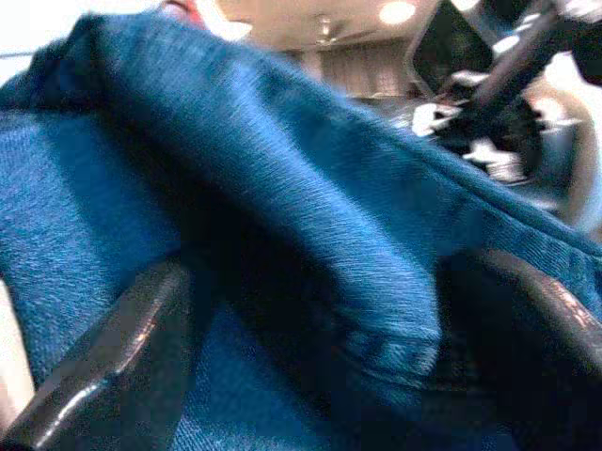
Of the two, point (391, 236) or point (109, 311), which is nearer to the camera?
point (109, 311)

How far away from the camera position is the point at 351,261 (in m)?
0.080

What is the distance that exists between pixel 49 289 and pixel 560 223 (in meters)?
0.122

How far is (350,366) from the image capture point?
0.272ft

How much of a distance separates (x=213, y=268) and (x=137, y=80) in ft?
0.144

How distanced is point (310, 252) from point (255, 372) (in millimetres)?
35

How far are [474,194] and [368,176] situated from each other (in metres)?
0.028

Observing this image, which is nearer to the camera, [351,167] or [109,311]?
[109,311]

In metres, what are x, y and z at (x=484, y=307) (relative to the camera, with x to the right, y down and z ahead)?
(0.040, 0.018, 0.084)

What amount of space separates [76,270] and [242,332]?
39mm

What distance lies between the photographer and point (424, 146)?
3.80 inches

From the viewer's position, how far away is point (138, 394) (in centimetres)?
6.3

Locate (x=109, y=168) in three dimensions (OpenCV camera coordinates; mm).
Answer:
(-46, -13, 90)

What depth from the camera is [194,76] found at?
8.1 cm

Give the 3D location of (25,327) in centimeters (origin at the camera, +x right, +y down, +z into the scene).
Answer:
(-5.4, 2.0, 7.5)

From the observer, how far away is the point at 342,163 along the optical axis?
0.310 ft

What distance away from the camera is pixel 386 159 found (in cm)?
9.7

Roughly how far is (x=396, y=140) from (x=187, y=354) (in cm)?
7.0

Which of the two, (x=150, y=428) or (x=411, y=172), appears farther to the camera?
(x=411, y=172)

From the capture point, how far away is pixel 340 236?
8.0 centimetres

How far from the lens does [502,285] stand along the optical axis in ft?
0.258
